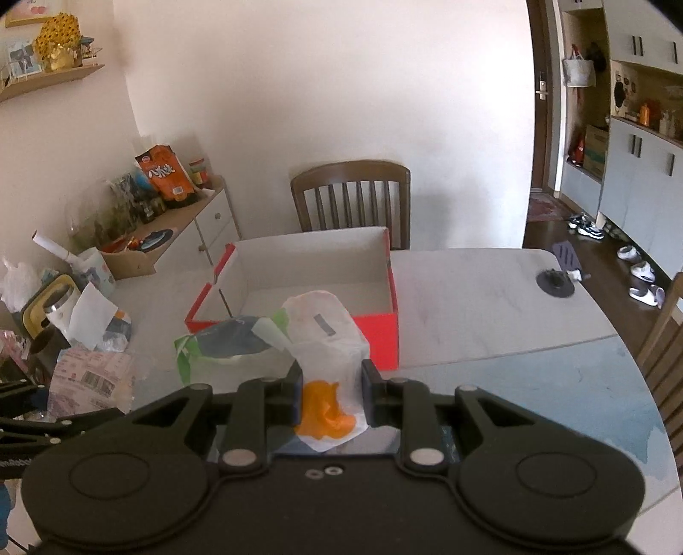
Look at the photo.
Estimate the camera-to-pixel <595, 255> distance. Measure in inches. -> 68.5
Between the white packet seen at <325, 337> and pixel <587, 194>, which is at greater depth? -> pixel <587, 194>
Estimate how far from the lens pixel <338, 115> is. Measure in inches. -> 40.8
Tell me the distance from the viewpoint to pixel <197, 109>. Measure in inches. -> 40.0
